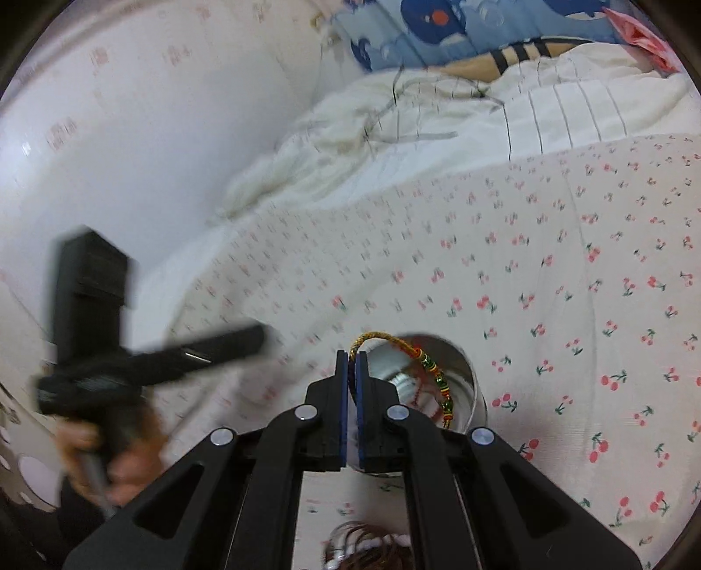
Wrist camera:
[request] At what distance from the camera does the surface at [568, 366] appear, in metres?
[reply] Somewhere near 0.126 m.
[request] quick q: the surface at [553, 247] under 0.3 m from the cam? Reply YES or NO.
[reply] YES.
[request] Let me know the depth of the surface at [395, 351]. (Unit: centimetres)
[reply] The camera is 18.5 cm from the surface at [395, 351].
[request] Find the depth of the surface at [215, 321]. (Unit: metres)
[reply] 0.418 m from the camera.
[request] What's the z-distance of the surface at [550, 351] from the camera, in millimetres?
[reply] That's 143 mm.
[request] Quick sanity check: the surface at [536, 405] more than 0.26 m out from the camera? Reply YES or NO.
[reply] NO.
